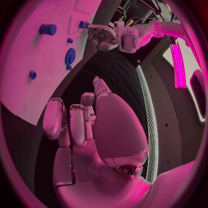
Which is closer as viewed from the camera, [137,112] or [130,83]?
[137,112]

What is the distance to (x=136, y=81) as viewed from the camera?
1.78 metres

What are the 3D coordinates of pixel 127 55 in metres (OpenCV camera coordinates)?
(1.258, -1.908, 2.336)

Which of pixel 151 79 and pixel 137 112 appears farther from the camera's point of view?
pixel 151 79

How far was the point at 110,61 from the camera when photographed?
49.13 inches

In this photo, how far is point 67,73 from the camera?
0.25m

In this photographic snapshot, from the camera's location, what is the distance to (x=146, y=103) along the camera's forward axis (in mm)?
1540

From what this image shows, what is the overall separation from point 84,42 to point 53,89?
0.827 feet

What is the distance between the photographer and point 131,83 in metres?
1.44

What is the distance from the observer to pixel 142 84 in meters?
1.90

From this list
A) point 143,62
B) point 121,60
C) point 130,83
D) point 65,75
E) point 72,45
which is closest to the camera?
point 72,45

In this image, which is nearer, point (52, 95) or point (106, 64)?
point (52, 95)

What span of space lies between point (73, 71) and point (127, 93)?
107.9 centimetres

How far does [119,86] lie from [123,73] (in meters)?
0.56

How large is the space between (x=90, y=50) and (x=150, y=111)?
6.000 feet

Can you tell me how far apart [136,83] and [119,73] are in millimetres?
881

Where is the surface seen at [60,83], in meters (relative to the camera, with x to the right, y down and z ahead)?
(-0.197, -0.082, 0.234)

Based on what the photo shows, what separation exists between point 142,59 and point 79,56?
11.313 ft

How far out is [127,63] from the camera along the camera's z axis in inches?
78.21

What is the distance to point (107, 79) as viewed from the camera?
0.93 meters

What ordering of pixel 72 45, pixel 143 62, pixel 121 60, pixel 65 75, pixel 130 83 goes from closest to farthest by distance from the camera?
1. pixel 72 45
2. pixel 65 75
3. pixel 130 83
4. pixel 121 60
5. pixel 143 62

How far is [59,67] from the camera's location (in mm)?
165

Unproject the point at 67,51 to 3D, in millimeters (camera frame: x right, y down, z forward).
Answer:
(-129, -157, 160)
